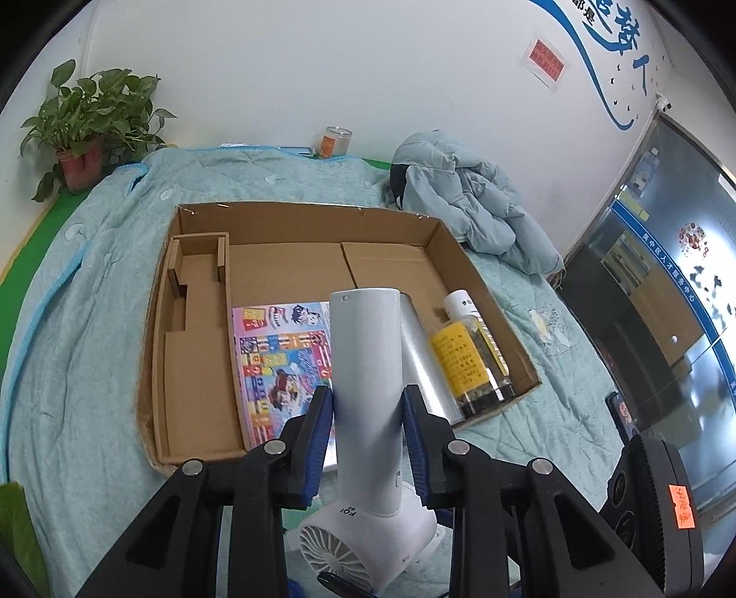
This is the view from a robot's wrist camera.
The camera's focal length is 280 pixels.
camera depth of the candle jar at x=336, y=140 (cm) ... 73
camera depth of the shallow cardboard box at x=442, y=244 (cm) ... 49
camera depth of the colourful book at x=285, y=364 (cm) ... 28
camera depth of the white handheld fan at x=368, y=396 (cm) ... 11
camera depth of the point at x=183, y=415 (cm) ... 20
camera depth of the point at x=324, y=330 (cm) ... 32
